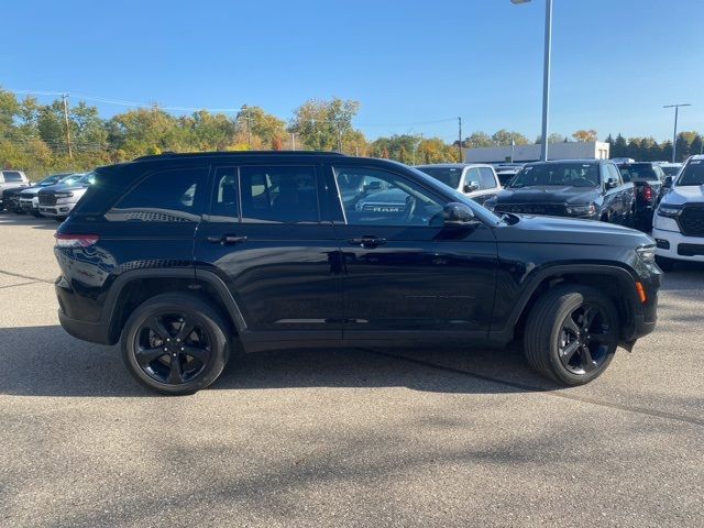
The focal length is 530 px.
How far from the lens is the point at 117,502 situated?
282cm

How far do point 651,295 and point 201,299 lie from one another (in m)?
3.49

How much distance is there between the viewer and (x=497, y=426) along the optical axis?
3.54m

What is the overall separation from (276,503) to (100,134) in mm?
81806

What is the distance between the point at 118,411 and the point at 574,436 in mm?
3160

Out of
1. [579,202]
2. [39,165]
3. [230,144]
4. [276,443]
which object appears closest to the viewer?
[276,443]

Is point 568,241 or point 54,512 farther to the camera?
point 568,241

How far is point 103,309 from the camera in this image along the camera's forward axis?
13.4ft

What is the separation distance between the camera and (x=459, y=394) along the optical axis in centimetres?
406

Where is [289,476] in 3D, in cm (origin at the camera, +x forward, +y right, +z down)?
(302, -35, 120)

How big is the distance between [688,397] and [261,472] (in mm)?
3120

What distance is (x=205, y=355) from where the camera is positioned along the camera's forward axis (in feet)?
13.5

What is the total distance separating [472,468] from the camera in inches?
120

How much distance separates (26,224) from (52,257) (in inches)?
347

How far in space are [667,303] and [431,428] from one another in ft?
15.0

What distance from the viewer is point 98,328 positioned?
4125 mm

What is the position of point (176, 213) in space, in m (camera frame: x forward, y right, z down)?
(4.09, -1.34, -0.38)

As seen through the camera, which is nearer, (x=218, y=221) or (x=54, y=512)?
(x=54, y=512)

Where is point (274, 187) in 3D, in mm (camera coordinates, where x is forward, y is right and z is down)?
(4133, -600, -591)

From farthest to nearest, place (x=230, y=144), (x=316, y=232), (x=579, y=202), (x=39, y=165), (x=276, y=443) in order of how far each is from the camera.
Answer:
(x=230, y=144), (x=39, y=165), (x=579, y=202), (x=316, y=232), (x=276, y=443)

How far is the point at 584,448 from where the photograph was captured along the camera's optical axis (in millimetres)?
3252

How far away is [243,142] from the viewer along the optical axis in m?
72.4
